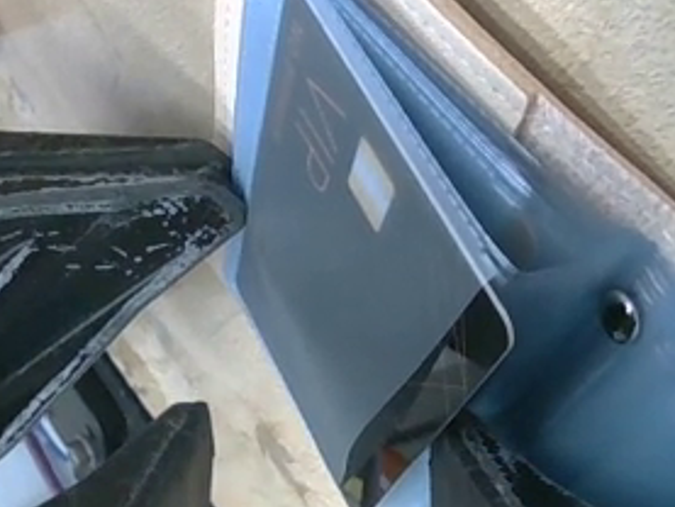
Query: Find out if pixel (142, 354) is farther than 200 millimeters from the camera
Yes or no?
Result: yes
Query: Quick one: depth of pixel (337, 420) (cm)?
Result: about 15.5 centimeters
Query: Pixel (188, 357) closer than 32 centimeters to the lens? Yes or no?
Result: yes
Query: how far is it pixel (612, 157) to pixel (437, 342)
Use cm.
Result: about 3.2 centimeters
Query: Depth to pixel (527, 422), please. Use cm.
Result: about 12.2 centimeters
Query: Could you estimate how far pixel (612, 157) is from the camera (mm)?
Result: about 104 millimeters
